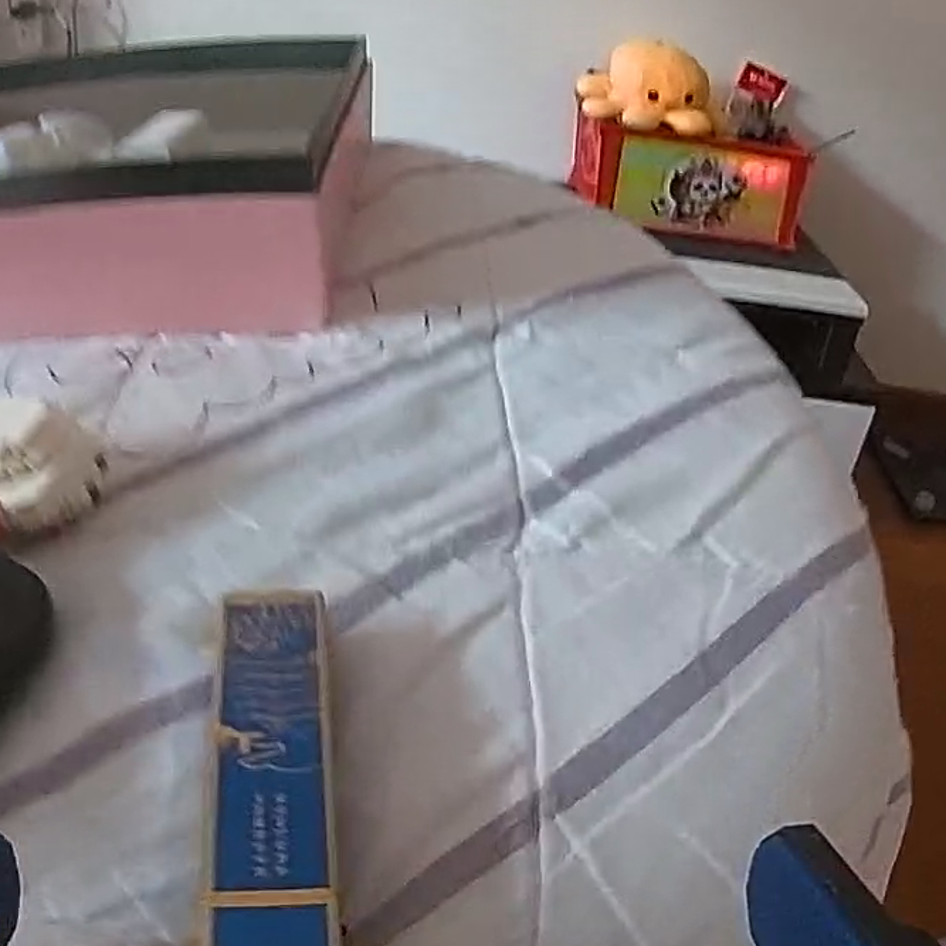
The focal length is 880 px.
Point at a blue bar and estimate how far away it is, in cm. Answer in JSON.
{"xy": [274, 807], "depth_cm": 12.9}
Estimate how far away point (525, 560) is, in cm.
18.6
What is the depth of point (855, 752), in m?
0.152
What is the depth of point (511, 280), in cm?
28.9
